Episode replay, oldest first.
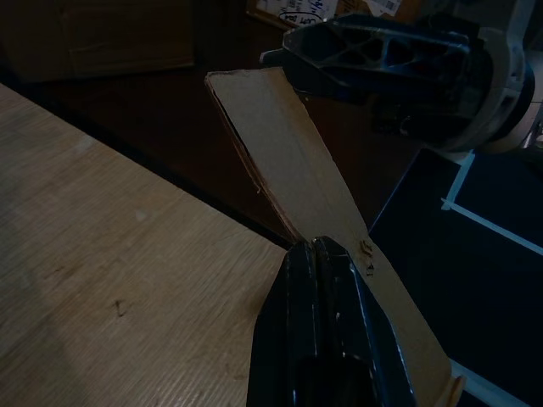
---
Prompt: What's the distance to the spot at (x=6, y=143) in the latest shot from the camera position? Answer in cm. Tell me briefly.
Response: The spot at (x=6, y=143) in the latest shot sits about 31.5 centimetres away.

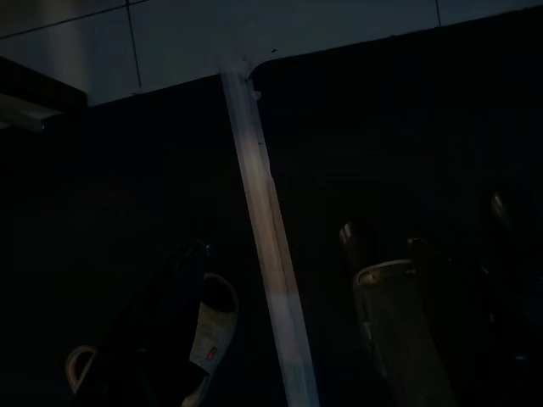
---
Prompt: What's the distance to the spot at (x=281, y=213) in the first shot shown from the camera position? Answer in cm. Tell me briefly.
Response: 11.6 centimetres.

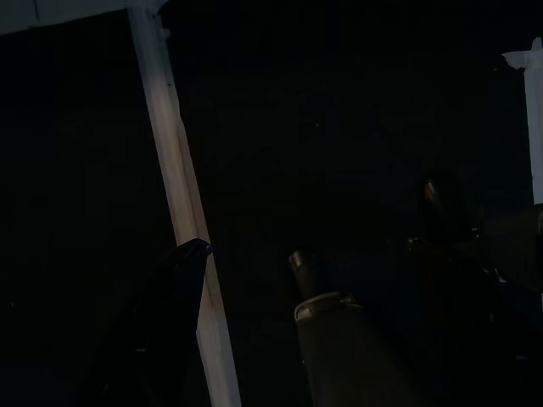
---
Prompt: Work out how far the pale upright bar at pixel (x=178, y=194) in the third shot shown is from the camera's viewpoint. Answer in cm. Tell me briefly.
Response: Estimated at 64.9 centimetres.

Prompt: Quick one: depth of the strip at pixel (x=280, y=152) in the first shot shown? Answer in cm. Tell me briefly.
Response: 12.7 centimetres.

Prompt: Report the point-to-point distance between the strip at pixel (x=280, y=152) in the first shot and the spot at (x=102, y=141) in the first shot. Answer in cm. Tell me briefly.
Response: It's about 29.7 centimetres.

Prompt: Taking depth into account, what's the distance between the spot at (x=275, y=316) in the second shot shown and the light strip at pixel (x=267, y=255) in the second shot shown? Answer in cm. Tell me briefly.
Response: I get 12.4 centimetres.

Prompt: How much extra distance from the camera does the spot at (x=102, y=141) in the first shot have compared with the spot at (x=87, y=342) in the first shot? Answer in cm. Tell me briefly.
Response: About 15.2 centimetres.

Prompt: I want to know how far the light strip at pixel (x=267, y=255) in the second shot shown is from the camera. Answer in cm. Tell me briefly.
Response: Estimated at 67.8 centimetres.

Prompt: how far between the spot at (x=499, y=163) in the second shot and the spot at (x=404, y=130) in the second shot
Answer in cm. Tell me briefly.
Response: Approximately 17.7 centimetres.

